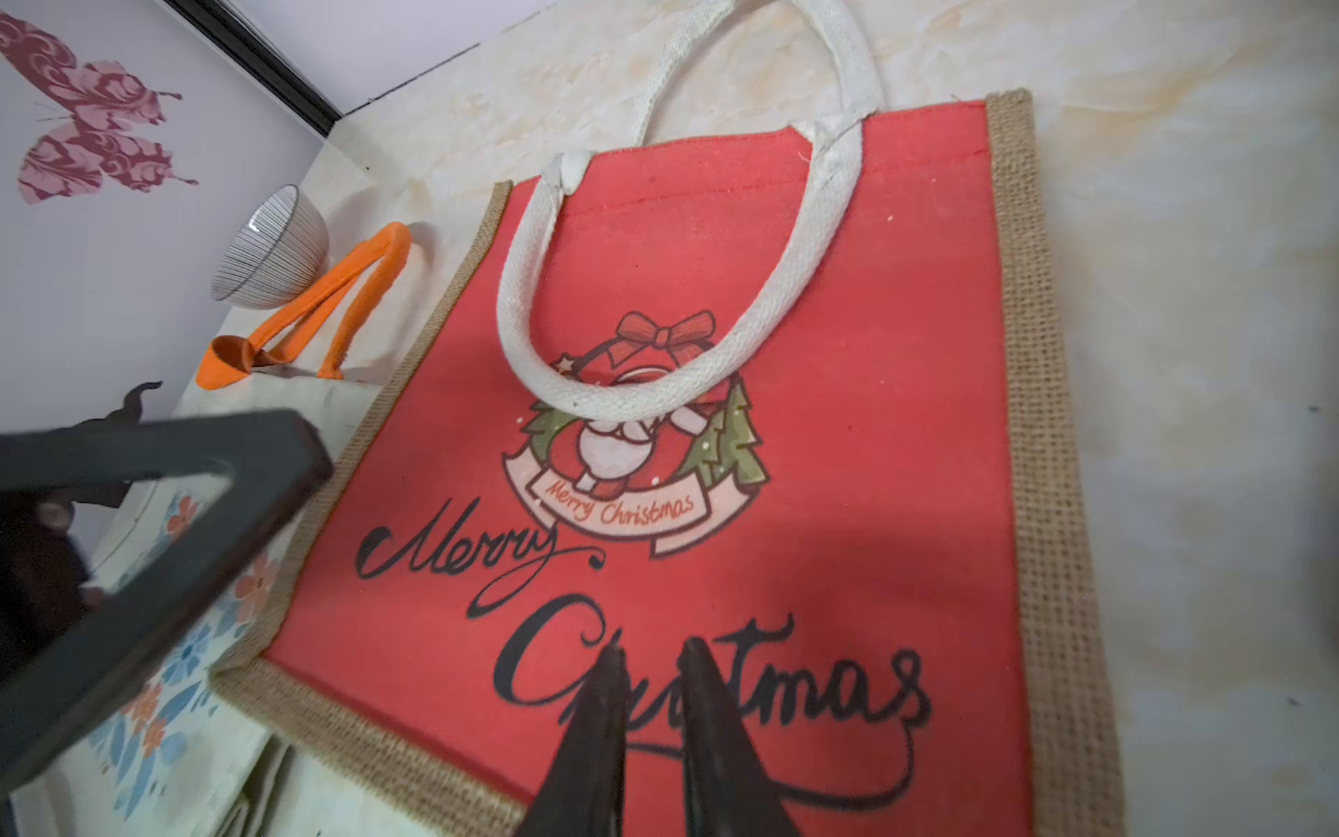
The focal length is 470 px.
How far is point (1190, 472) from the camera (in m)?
0.122
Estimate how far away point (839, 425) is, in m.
0.147
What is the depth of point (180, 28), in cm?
57.1
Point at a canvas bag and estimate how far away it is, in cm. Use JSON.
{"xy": [825, 507], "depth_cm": 13.8}
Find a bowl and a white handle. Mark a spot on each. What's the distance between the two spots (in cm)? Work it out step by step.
Bowl: at (272, 263), depth ≈ 38.3 cm
White handle: at (630, 402), depth ≈ 17.3 cm
Gap across the image ≈ 32.0 cm
Depth gap = 38.3 - 17.3 = 21.0 cm
Straight-line distance = sqrt(gap across the image^2 + depth gap^2) = sqrt(32.0^2 + 21.0^2) = 38.3 cm
